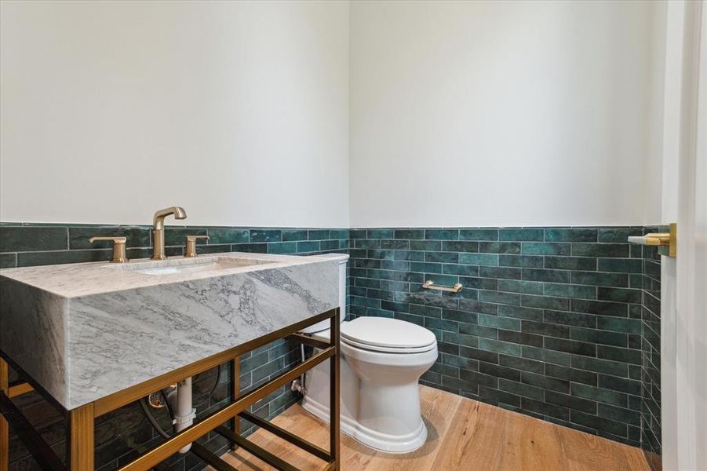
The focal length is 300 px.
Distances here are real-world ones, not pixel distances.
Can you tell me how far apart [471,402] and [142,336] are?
5.96 ft

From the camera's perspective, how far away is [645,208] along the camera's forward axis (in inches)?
55.6

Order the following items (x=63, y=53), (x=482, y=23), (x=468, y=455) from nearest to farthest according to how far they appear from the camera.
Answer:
(x=63, y=53) < (x=468, y=455) < (x=482, y=23)

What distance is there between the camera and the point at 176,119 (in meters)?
1.19

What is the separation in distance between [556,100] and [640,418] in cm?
159

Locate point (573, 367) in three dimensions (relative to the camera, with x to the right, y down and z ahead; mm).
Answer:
(1132, 679, 1562)

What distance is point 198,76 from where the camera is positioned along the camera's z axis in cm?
127

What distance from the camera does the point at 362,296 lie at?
7.16ft

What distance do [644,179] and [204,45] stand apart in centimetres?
207

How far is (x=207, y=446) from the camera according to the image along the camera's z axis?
1.26 meters

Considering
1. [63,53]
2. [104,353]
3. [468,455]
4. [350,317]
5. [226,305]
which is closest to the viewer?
[104,353]

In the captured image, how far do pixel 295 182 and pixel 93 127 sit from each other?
3.08 ft

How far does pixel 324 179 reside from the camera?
2004 mm

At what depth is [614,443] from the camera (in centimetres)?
146

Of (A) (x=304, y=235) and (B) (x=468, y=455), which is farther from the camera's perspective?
(A) (x=304, y=235)

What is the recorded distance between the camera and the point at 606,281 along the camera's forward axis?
1.49 meters

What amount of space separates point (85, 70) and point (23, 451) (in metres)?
1.11

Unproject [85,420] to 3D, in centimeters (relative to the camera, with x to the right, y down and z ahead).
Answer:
(-45, 31, 51)

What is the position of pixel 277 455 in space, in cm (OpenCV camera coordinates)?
(-34, 98, 135)

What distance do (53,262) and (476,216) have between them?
1853 millimetres

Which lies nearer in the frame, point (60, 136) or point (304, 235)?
point (60, 136)

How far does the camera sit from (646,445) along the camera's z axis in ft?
4.42
